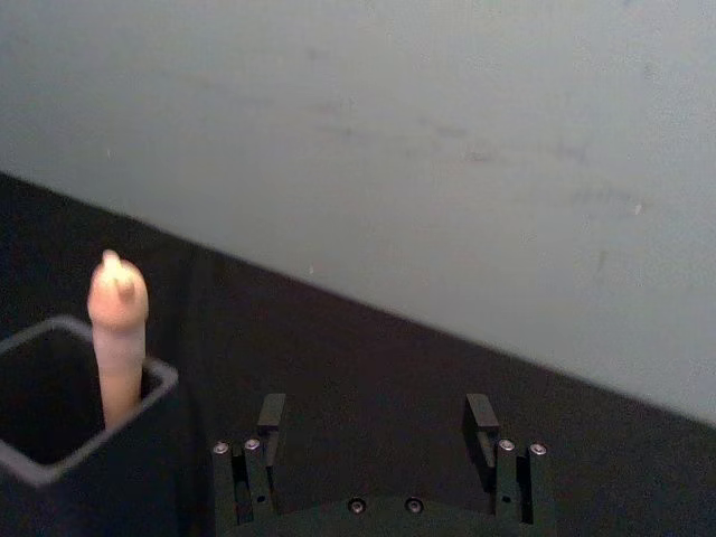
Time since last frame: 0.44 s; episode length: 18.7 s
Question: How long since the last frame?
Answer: 0.44 s

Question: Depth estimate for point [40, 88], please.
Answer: Roughly 0.530 metres from the viewpoint.

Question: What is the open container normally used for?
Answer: It is normally used for holding or storing small items.

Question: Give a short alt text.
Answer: Pinkish object upright in a black container

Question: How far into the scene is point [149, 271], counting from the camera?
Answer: It's about 0.443 metres away.

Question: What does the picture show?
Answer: A blurry pinkish, rounded-top object stands in an open black container on a dark surface, with a pale grey wall behind and black gripper fingers at the bottom.

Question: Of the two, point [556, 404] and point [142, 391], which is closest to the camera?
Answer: Point [142, 391] is closer to the camera.

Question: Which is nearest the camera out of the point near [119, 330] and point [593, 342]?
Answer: The point near [119, 330] is the nearer one.

